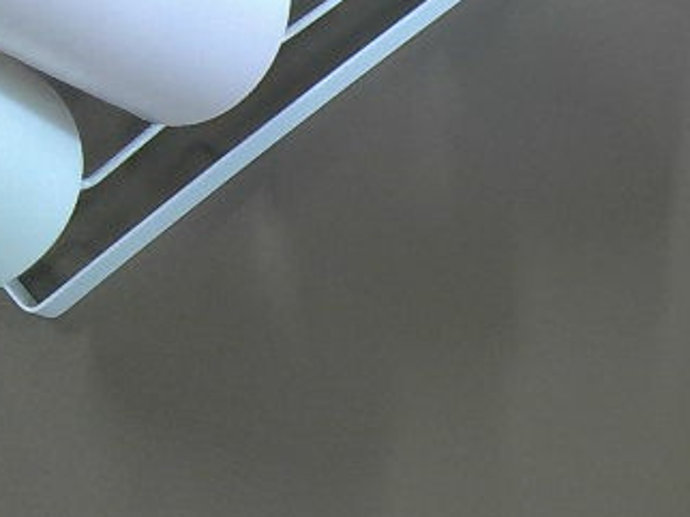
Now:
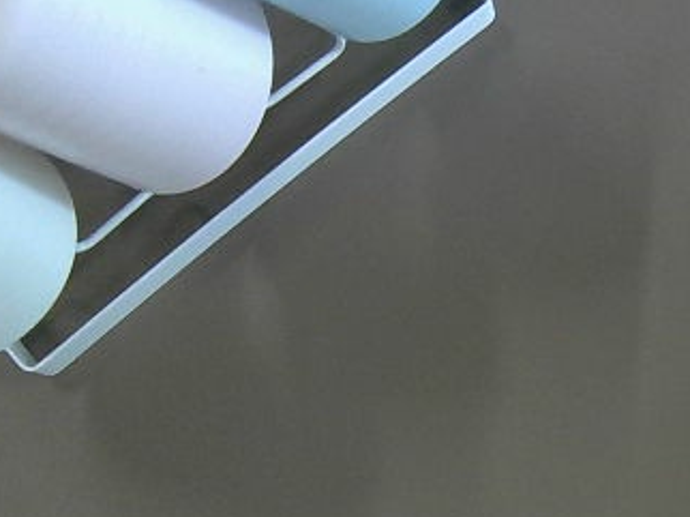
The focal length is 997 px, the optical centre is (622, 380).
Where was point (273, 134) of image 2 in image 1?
[288, 69]
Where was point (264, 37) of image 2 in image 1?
out of view
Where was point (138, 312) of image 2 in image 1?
[144, 254]
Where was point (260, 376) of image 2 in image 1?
[270, 323]
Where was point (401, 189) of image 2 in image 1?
[418, 132]
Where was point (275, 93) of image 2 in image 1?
[291, 25]
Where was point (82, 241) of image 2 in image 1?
[87, 177]
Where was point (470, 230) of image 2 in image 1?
[489, 176]
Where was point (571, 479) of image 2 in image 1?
[590, 435]
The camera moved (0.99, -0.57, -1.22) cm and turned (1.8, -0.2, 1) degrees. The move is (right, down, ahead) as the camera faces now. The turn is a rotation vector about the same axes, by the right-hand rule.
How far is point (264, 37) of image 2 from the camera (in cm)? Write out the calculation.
In image 1: out of view, so can't triangulate
Depth by eye ≈ 30.1 cm
